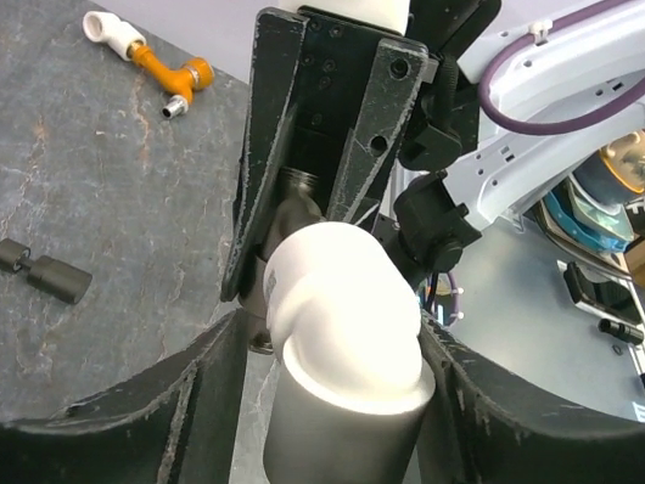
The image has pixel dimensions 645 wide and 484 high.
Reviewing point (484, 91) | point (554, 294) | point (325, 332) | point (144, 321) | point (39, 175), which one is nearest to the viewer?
point (325, 332)

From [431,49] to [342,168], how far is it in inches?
4.83

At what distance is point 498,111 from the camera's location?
341mm

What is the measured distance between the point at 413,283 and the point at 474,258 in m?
0.21

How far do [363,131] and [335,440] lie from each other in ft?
0.45

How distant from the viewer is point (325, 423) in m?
0.10

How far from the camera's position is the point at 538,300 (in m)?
0.72

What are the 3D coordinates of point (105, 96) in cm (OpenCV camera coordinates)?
(-25.4, -17.0, 56.4)

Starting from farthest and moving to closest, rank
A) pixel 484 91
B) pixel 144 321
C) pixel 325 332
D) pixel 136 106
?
pixel 136 106
pixel 144 321
pixel 484 91
pixel 325 332

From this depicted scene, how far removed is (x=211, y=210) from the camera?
53.2 cm

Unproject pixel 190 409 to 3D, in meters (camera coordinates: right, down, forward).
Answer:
(-0.024, 0.030, 0.086)

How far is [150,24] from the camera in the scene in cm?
70.3

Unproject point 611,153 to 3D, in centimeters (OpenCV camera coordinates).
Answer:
(47.6, -14.5, 77.6)

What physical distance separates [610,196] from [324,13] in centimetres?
75.9

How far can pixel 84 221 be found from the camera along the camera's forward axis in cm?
45.0

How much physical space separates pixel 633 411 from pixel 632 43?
0.55 metres

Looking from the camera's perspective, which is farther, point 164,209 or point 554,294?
point 554,294

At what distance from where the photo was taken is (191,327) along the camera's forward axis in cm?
43.5

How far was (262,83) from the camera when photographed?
204mm

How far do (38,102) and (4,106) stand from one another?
3.3 centimetres

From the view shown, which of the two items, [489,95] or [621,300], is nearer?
[489,95]

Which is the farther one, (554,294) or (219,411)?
(554,294)

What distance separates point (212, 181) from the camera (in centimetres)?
56.0
